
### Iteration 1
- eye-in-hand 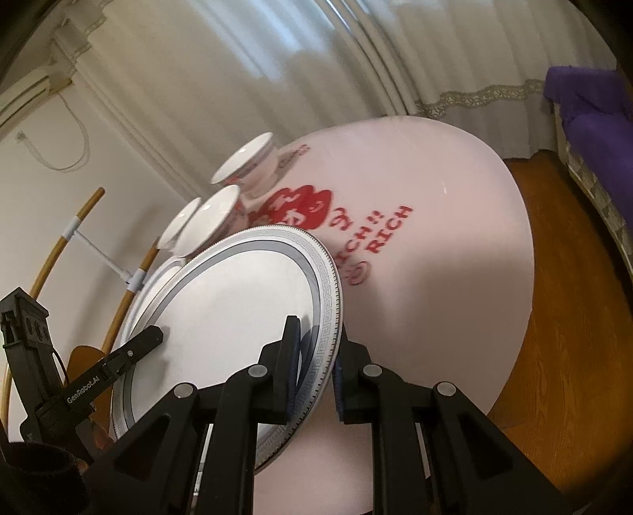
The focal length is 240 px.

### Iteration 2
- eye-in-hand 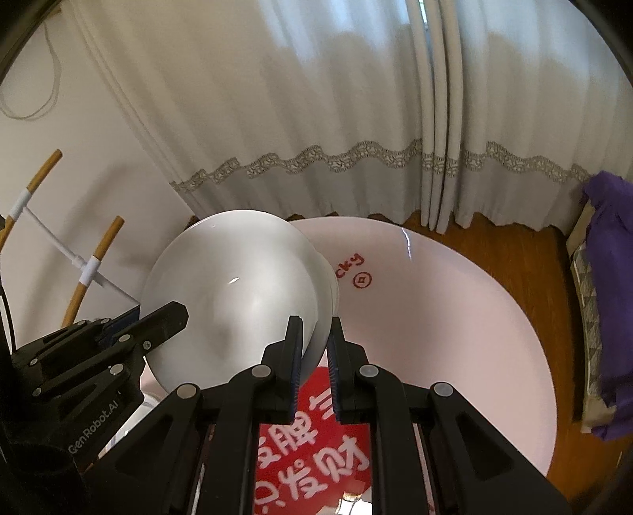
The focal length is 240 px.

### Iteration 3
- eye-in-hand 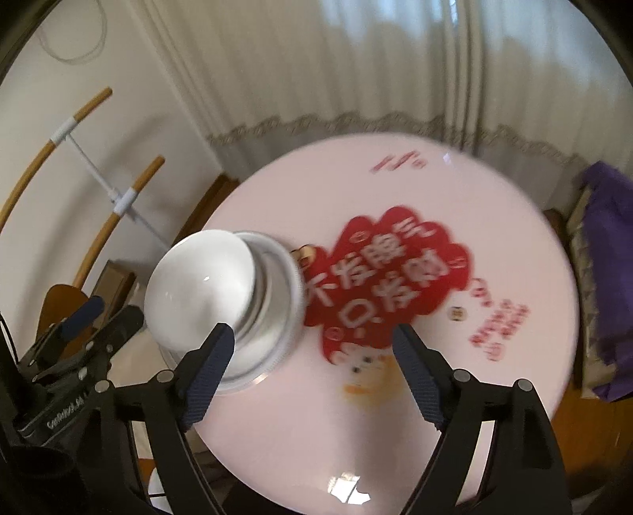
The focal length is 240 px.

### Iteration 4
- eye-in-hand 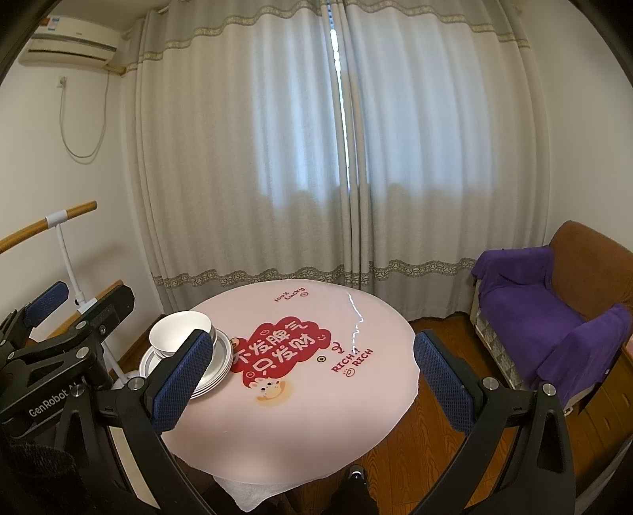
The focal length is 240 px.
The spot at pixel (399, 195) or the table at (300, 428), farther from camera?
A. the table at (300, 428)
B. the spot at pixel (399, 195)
B
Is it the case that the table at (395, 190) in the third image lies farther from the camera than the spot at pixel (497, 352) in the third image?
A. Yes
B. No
A
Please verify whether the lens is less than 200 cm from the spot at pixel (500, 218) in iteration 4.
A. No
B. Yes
B
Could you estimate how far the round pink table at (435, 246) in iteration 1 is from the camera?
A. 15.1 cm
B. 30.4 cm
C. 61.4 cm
A
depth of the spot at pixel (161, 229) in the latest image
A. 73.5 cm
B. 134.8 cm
B
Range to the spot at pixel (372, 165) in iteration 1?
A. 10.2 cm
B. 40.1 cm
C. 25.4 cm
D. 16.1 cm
C
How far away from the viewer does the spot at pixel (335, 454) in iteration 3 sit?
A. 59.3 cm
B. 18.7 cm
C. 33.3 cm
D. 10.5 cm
B
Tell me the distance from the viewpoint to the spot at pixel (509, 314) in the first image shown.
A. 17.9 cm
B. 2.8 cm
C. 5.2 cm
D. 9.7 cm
D
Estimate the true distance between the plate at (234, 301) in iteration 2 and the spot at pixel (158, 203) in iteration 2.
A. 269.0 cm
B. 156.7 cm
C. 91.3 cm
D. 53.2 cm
B
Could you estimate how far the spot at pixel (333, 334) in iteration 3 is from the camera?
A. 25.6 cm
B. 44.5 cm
A
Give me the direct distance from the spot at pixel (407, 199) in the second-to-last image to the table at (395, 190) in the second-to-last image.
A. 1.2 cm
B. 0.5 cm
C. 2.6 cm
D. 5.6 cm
C
